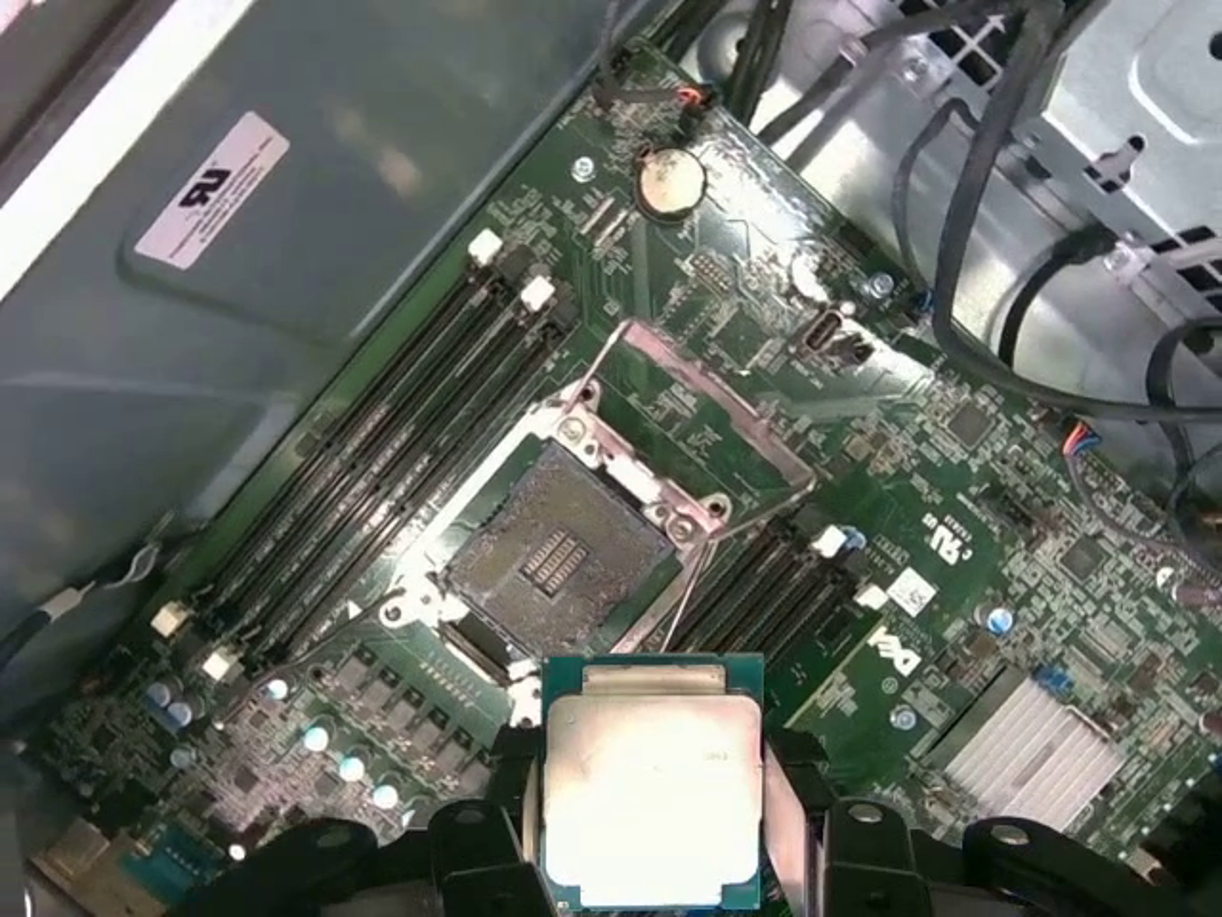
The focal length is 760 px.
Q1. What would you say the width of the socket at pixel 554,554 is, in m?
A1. 0.048 meters

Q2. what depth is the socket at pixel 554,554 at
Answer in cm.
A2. 24.3 centimeters

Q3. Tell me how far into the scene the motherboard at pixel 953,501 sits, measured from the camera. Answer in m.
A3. 0.247 meters

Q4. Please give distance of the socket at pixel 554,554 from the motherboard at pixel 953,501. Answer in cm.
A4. 13.2 centimeters

